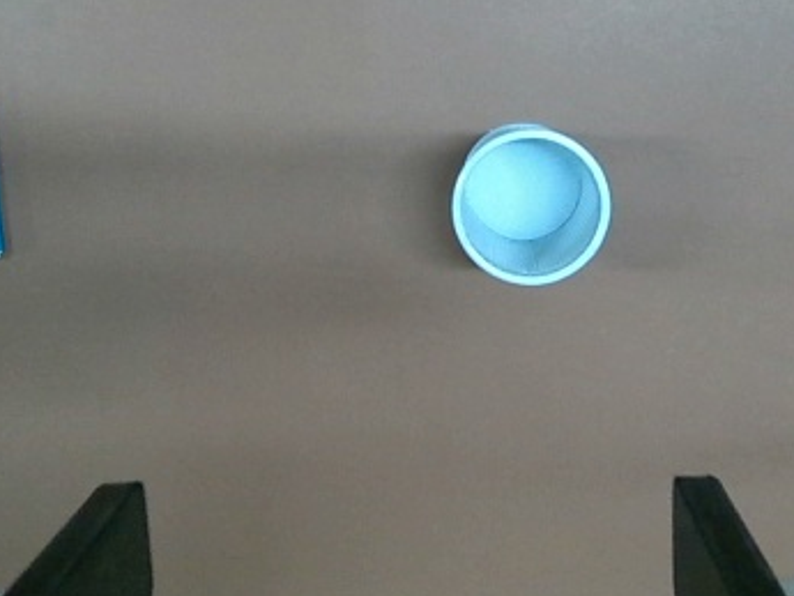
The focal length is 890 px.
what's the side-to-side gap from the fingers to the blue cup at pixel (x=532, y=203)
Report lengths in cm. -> right by 5.7
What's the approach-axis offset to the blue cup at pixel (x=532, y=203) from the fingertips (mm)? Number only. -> 434
